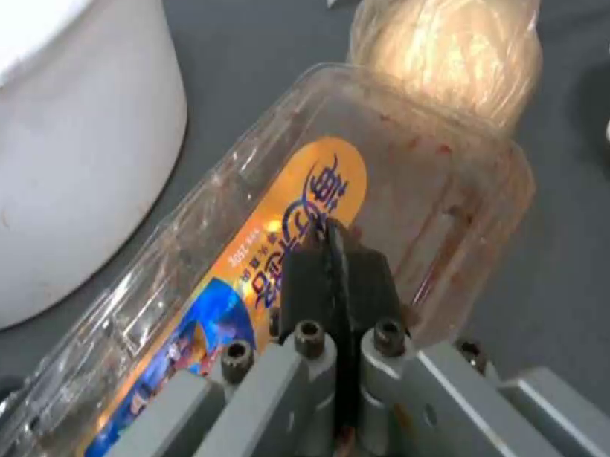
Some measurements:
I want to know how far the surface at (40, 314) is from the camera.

around 196 mm

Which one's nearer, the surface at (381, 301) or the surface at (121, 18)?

the surface at (381, 301)

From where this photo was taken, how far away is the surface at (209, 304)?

around 129 mm

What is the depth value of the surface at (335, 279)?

around 109 mm

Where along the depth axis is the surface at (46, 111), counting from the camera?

around 144 mm

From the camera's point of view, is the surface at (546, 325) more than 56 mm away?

yes

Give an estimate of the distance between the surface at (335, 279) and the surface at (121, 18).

around 138 mm

